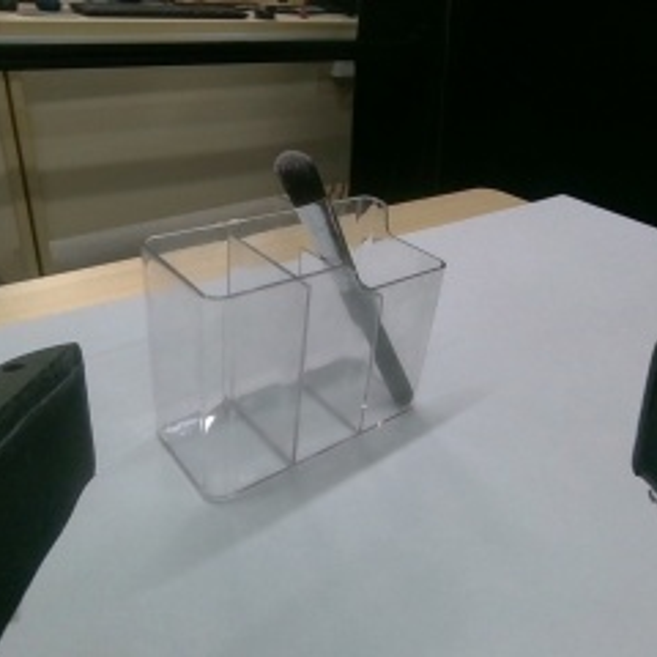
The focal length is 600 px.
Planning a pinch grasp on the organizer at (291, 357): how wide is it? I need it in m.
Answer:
The organizer at (291, 357): about 0.13 m.
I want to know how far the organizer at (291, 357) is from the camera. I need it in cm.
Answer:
24 cm from the camera.
